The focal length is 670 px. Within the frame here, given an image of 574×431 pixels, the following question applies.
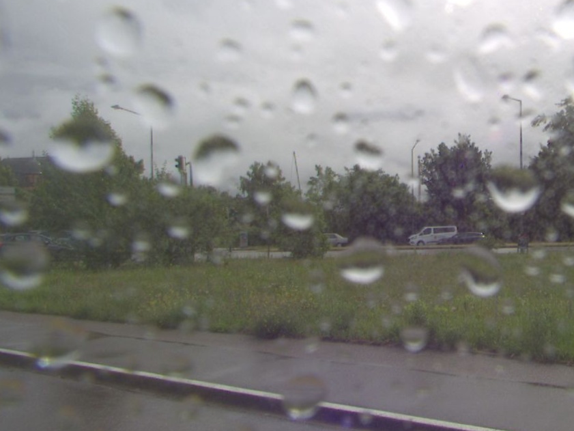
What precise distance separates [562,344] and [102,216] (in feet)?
66.3

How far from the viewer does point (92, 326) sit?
1132 centimetres

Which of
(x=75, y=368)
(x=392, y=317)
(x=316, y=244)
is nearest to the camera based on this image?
(x=75, y=368)

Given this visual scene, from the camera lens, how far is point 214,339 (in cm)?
935

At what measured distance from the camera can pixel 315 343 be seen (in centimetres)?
861

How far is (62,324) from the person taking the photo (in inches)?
461

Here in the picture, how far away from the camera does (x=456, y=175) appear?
6546cm

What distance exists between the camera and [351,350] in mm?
8054

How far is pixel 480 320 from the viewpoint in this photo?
800 cm

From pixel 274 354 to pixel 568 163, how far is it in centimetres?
3607

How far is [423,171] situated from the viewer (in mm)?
67865

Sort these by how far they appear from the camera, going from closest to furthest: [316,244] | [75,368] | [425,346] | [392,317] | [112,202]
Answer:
1. [425,346]
2. [75,368]
3. [392,317]
4. [112,202]
5. [316,244]

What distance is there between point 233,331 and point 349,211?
56.9 metres

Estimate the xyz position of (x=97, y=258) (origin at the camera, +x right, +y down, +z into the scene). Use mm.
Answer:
(-6554, 1499, 25600)

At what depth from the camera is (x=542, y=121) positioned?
43.2 m

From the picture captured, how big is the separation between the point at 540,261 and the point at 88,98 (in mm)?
18865

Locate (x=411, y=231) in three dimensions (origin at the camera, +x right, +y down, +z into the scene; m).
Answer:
(13.49, 1.59, 71.90)

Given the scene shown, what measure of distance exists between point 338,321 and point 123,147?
62.5 ft

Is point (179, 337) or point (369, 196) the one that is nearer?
point (179, 337)

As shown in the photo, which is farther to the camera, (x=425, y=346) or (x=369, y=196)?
(x=369, y=196)

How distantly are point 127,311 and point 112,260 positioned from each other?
1433 cm

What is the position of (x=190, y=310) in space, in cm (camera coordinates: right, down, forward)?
(-144, 142, 1083)

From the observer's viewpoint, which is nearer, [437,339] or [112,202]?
[437,339]
